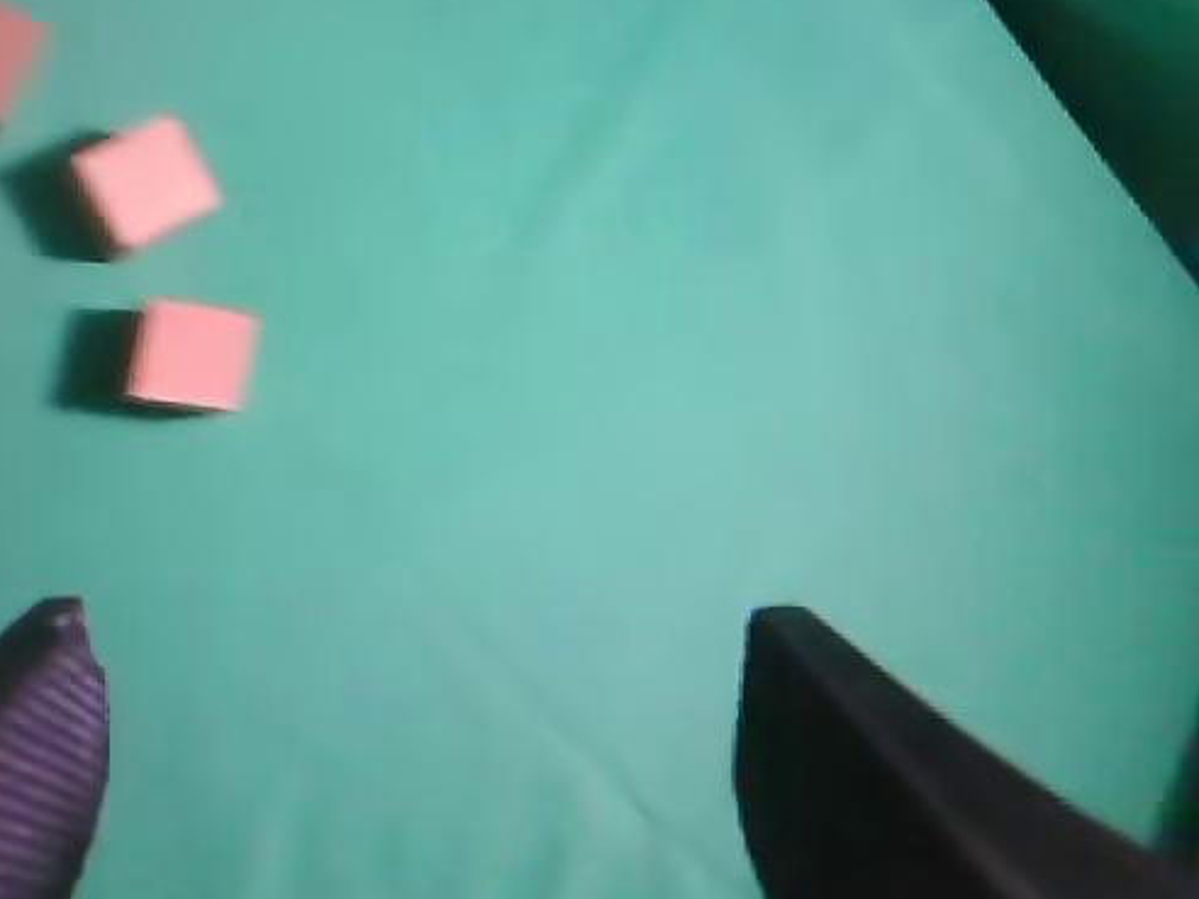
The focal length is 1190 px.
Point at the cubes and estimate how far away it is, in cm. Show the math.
Position in the image: (154, 181)
Edges: (87, 212), (195, 152)
Size in pixels = √((195 − 87)² + (212 − 152)²) = 124 px
True size ≈ 3.7 cm
Depth = focal length × true size ÷ size in pixels = 1190 × 3.7 ÷ 124 = 35.5 cm
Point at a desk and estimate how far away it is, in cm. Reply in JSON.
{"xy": [620, 276], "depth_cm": 43.6}
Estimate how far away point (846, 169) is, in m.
0.480
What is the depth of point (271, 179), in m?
0.392
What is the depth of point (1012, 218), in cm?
50.6
